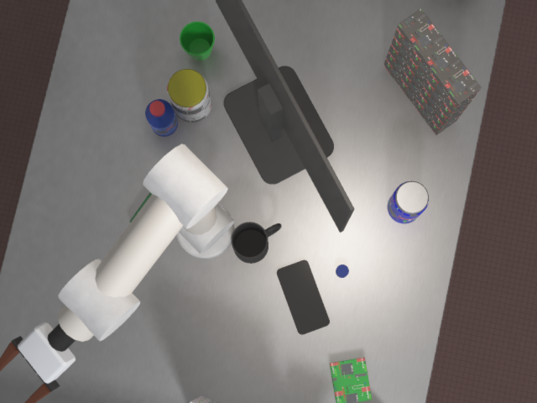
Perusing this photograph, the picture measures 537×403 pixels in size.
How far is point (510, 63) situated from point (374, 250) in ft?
3.650

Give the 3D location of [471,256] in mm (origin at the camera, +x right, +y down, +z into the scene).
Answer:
(572, 154, 3131)

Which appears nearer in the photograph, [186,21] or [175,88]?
[175,88]

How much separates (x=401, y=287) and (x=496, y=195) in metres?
0.930

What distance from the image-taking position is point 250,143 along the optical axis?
7.736 ft

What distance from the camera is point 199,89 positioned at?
2235 mm

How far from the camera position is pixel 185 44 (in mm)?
2353

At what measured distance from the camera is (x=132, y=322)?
2.318 m

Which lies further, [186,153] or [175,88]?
[175,88]

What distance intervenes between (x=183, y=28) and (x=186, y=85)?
0.154 meters

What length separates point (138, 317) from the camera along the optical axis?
7.608 feet

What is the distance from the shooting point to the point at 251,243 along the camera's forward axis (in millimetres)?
2334

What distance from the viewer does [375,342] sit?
230.8cm

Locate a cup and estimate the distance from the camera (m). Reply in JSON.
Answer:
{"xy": [197, 39], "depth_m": 2.396}

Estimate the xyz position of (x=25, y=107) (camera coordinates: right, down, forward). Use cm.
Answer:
(-69.8, -26.9, 320.2)

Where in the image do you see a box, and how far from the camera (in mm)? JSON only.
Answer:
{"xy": [430, 72], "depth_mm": 2109}

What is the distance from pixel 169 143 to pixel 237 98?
0.172 meters

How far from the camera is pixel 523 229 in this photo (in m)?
3.140

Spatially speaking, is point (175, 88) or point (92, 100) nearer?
point (175, 88)
